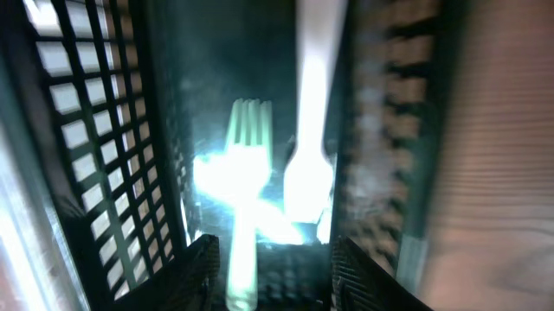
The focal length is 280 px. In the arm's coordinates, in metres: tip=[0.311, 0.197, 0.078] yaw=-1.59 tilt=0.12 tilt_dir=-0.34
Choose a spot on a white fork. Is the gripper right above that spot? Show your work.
White fork: at (248, 132)
Where the gripper would land: (269, 170)
Error right in the picture: about -0.012 m
Error up in the picture: about 0.025 m
Picture right, in the arm's axes = (cos(yaw), sin(yaw)) = (cos(-1.59), sin(-1.59)) = (-0.019, -1.000)
Picture up, in the arm's axes = (-sin(yaw), cos(yaw)) = (1.000, -0.019)
Move = error right * picture right + error up * picture up = -0.012 * (-0.019, -1.000) + 0.025 * (1.000, -0.019) = (0.025, 0.012) m
Target = tip + move = (0.311, 0.197) + (0.025, 0.012) = (0.336, 0.209) m
Length of the move = sqrt(0.025^2 + 0.012^2) = 0.028 m
Lined up (within 0.02 m)? 0.028 >= 0.02, so no
